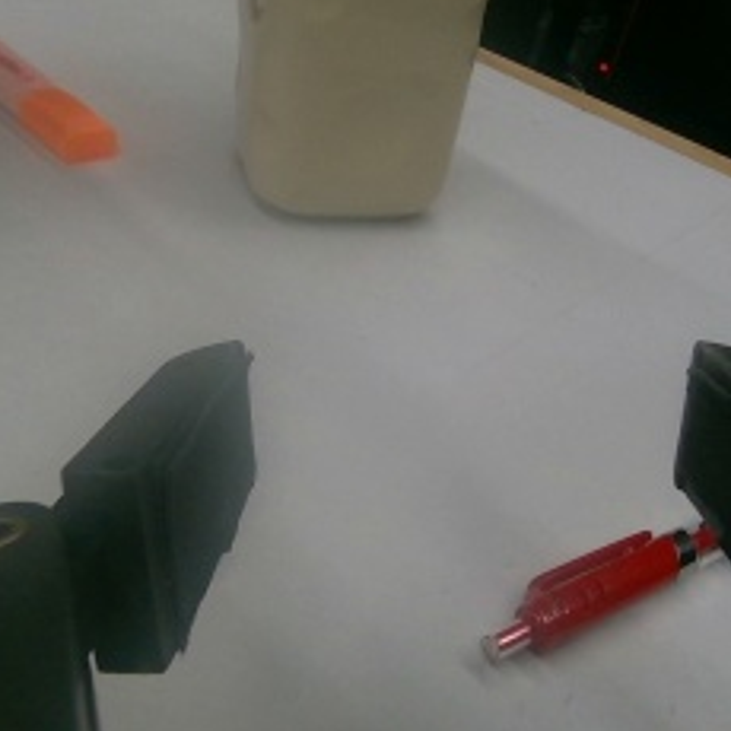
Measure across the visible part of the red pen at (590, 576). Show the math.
True span ≈ 1.4 cm
Endpoints: (580, 557), (611, 613)
Span in pixels = √((611 - 580)² + (613 - 557)²) = 64 px
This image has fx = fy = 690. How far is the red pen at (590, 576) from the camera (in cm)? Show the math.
Depth = focal length × true span / span in pixels = 690 × 1.4 / 64 = 15.1 cm
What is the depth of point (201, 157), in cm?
30.4
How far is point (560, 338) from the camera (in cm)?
25.0
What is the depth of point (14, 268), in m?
0.22
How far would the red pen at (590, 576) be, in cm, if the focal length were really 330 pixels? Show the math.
Depth = focal length × true span / span in pixels = 330 × 1.4 / 64 = 7.2 cm
